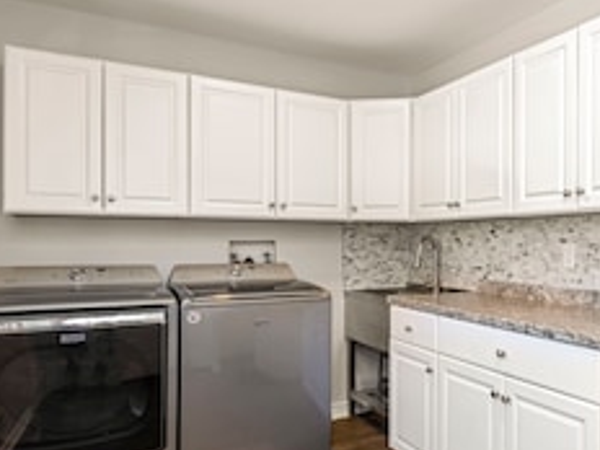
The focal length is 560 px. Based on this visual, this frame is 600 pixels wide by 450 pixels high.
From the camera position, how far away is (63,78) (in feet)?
10.1

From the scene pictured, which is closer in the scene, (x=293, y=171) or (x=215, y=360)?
(x=215, y=360)

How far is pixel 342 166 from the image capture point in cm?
347

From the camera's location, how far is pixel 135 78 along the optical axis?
3.14 m

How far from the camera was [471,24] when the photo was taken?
120 inches

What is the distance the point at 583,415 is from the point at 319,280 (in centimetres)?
226

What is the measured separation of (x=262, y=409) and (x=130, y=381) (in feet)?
1.89

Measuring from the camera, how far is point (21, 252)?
3.29m

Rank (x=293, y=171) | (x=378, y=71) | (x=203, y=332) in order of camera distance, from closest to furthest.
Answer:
(x=203, y=332), (x=293, y=171), (x=378, y=71)

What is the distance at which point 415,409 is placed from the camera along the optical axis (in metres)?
2.65

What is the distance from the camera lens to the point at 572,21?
2.52 meters

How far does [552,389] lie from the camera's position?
1768 mm

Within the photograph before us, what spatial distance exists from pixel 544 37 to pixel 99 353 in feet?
8.41

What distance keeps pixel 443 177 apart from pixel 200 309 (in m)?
1.44

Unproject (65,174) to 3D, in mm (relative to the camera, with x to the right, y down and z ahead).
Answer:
(-1014, -222, 3052)

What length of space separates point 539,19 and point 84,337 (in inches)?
103

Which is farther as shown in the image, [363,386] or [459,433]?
[363,386]

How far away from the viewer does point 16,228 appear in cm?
329

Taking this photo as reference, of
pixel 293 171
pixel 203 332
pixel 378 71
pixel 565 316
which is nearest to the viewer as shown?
pixel 565 316

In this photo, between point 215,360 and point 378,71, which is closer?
point 215,360

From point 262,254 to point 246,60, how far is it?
1194 millimetres

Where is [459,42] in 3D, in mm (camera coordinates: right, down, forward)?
(1037, -1122, 3362)

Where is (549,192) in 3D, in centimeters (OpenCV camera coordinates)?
(111, -14, 223)
